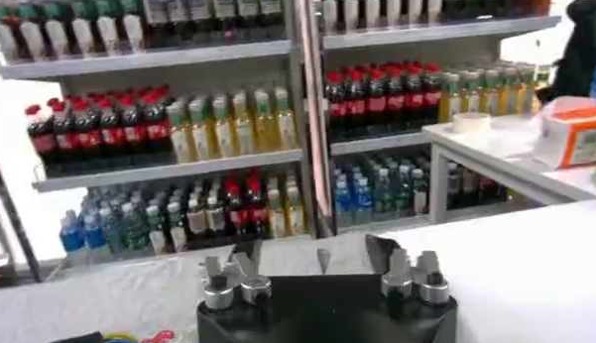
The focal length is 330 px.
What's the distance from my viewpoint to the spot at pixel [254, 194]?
Roughly 1182 millimeters from the viewpoint.
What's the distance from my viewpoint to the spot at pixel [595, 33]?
Roughly 897 millimeters from the viewpoint.
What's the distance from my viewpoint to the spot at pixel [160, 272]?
Roughly 401 millimeters from the viewpoint.
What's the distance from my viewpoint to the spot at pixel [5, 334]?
Roughly 328 millimeters from the viewpoint.
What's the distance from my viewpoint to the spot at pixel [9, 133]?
Roughly 1630 millimeters from the viewpoint.
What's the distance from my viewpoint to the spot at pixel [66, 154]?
Roughly 1101 millimeters from the viewpoint.
